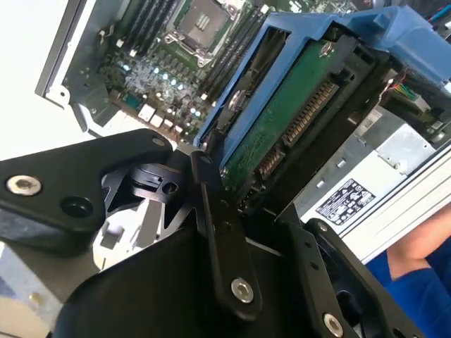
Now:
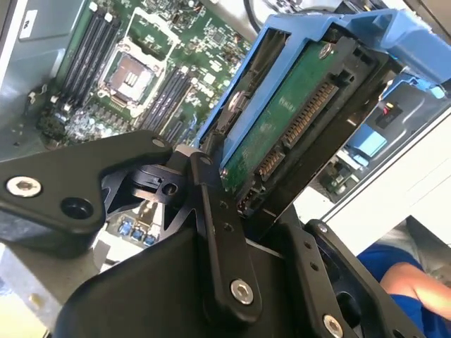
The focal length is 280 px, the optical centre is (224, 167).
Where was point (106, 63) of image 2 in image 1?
[178, 2]
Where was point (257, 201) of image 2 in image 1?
moved
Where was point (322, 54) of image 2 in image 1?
moved
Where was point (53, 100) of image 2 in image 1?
[118, 44]
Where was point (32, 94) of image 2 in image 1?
[102, 33]
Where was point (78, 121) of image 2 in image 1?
[140, 71]
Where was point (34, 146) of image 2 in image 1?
[101, 92]
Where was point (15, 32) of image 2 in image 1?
out of view
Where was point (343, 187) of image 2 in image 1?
[442, 133]
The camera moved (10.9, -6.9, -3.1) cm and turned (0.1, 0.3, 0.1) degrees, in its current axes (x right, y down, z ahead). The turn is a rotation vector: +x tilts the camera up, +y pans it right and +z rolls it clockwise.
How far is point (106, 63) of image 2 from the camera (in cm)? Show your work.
Match in image 1: (178, 2)
Lens distortion: small
Without the rotation = (178, 2) rotated by (-0.1, -0.3, -0.1) degrees = (176, 3)
Shift in x = 176 − 106 = 70 px
Pixels from centre = 176 − 224 = -48 px
Depth = (focal length × move right − pixels from centre × move ahead) ÷ shift = (280 × 10.9 − (-48) × (-3.1)) ÷ 70 = (3052 − 148.8) ÷ 70 = 2903.2 ÷ 70 = 41.5 cm
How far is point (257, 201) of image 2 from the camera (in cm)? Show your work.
Match in image 1: it moved, so can't triangulate
Depth ≈ 11.1 cm
